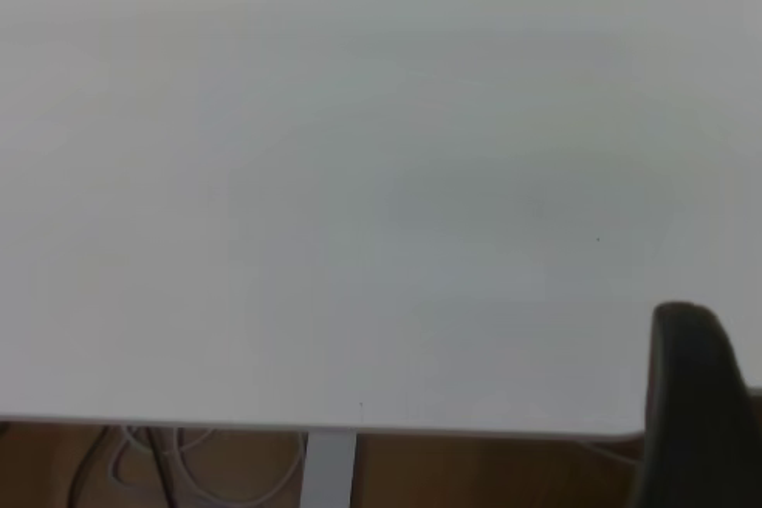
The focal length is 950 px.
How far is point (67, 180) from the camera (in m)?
0.509
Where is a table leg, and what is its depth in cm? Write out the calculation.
Pixel: (329, 473)
Endpoints: (303, 470), (352, 476)
Apparent size = √((352 - 303)² + (476 - 470)²) = 49 px
Physical size ≈ 6.7 cm
Distance from the camera = focal length · physical size / apparent size = 950 · 6.7 / 49 = 129.9 cm
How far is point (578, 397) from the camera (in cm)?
46.0
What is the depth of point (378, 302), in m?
0.480
